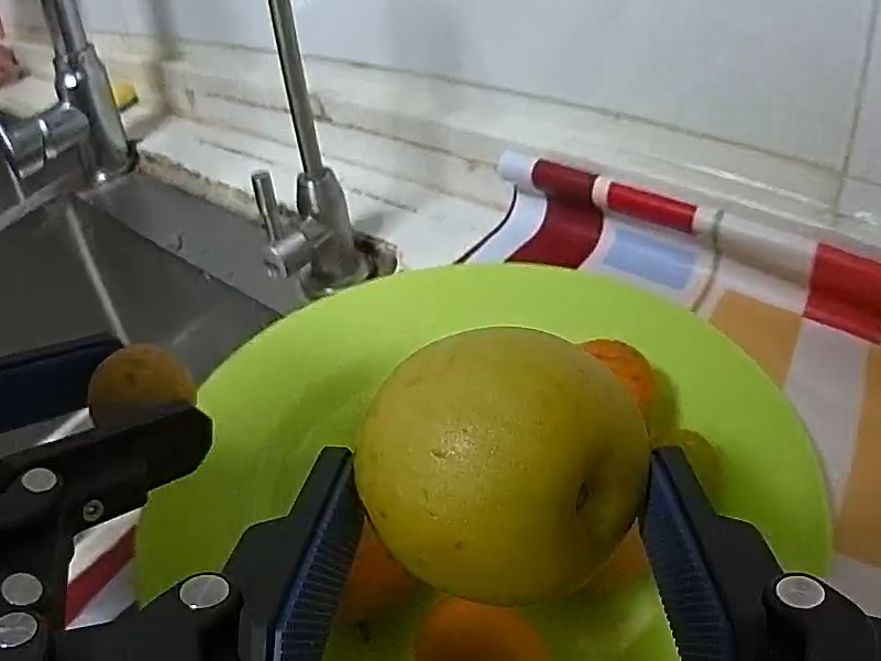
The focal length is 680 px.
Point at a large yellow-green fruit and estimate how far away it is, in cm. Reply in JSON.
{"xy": [499, 452], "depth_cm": 9.8}
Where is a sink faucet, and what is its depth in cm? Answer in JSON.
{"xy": [41, 139], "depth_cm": 40.3}
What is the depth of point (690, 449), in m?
0.195
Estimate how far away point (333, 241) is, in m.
0.326
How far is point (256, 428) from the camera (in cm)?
22.8
